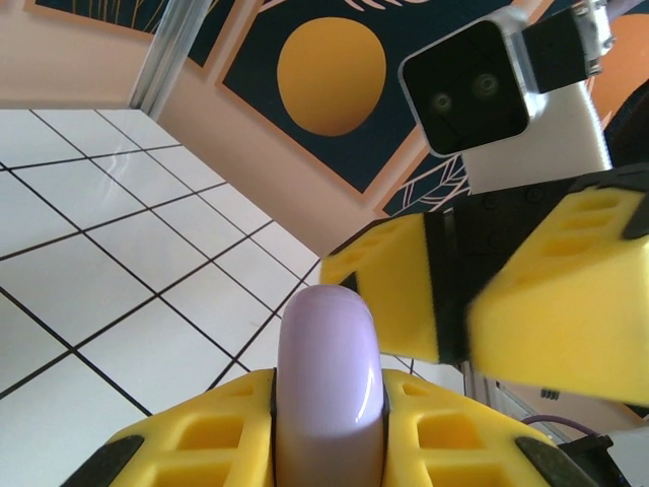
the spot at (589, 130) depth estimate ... 14.1 cm
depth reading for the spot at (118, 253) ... 40.6 cm
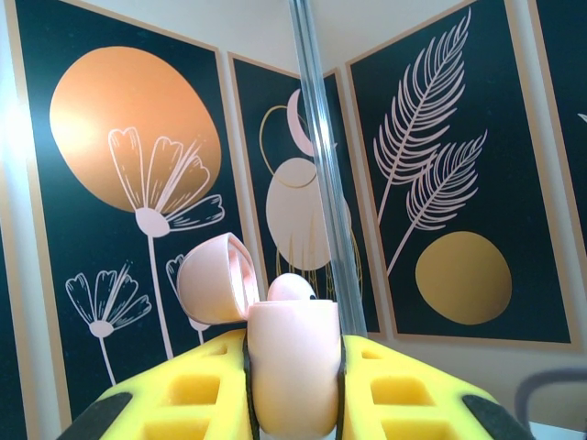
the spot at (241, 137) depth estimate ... 69.9 cm
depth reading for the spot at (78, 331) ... 44.5 cm
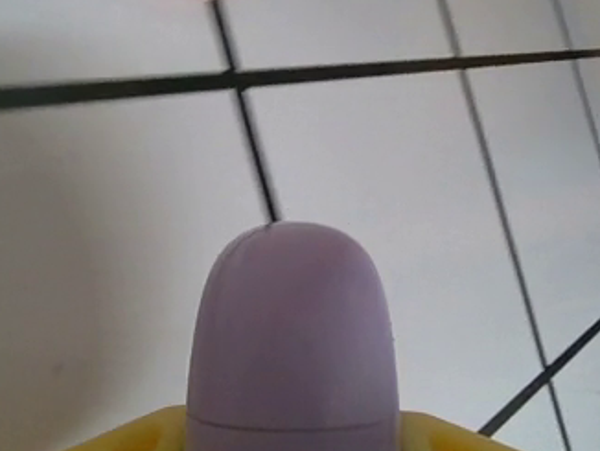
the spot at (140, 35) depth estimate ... 13.3 cm
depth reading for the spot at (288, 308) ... 7.0 cm
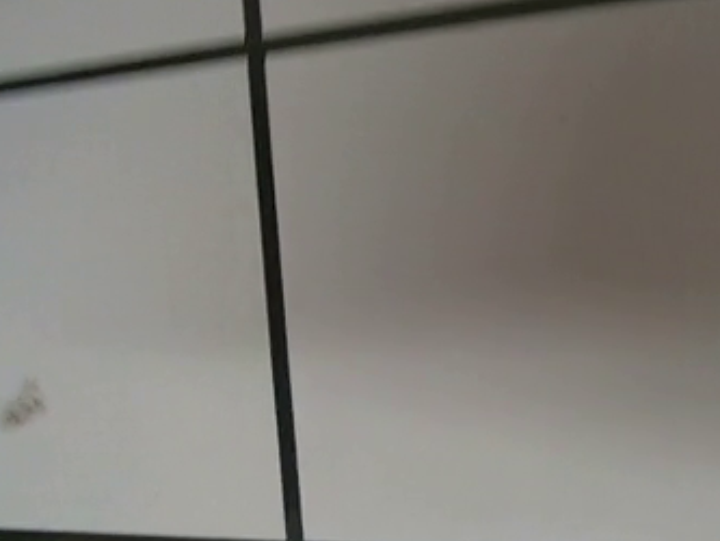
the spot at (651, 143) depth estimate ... 14.3 cm
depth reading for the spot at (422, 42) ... 15.7 cm
